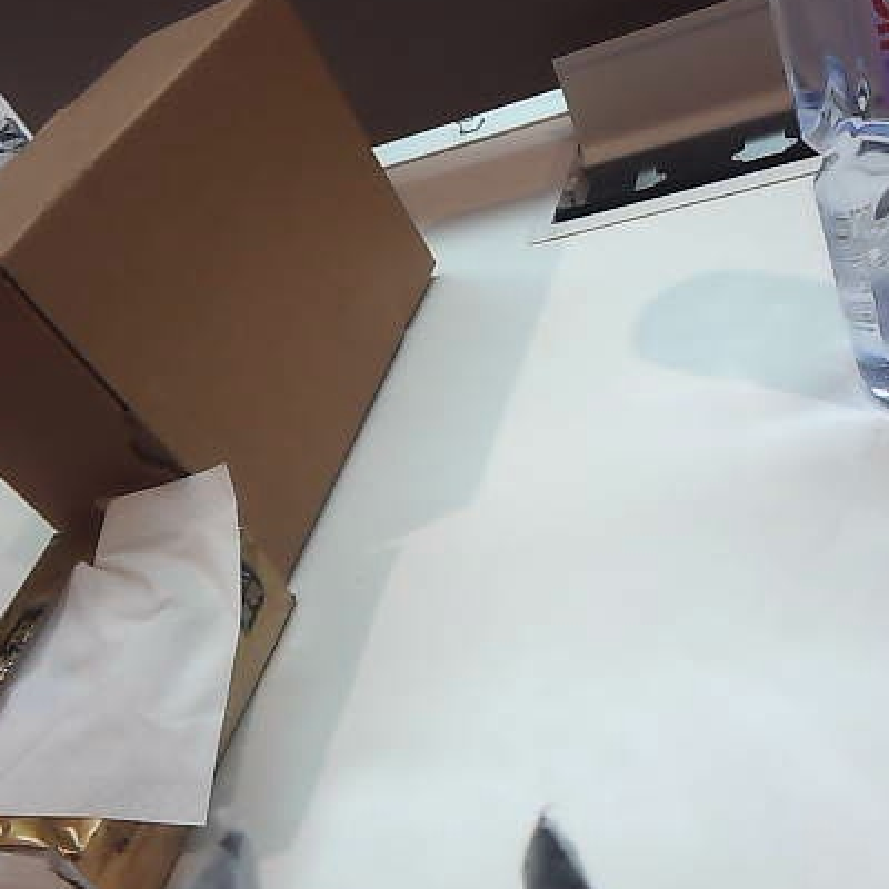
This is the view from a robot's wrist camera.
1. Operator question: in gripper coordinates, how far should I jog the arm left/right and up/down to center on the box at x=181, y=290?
Shift 11.9 cm to the left and 7.4 cm down.
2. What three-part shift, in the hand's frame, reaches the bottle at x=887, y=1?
10.6 cm to the right, 4.2 cm up and 22.3 cm forward.
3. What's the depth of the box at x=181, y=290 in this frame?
That's 39.5 cm.
